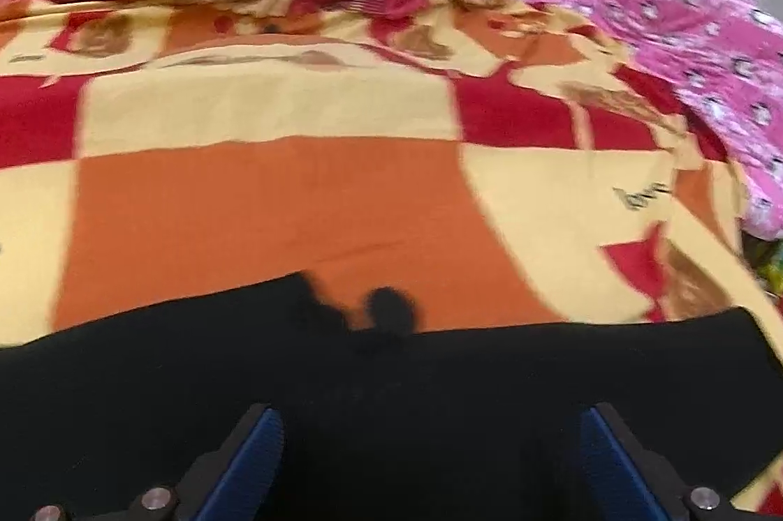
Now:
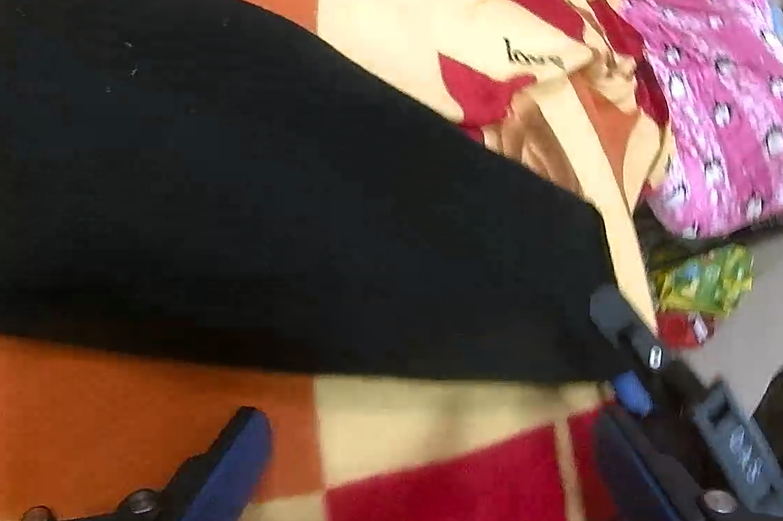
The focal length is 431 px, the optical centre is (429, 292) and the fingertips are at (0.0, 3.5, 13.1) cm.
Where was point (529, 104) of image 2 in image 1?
[667, 247]
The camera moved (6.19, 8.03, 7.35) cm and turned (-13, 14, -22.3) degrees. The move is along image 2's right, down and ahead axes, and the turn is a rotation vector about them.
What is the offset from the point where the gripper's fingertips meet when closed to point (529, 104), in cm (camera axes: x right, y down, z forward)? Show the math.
Same point in image 1: (667, 247)
Lens distortion: too large to triangulate
Estimated depth ≈ 27.2 cm
Right of the camera ≈ 6.9 cm
Down from the camera ≈ -13.0 cm
Offset = (right, down, depth) - fingertips = (6.9, -13.0, 27.2) - (0.0, 3.5, 13.1) = (6.9, -16.5, 14.1) cm
If I closed now, would that point be between the fingertips? no
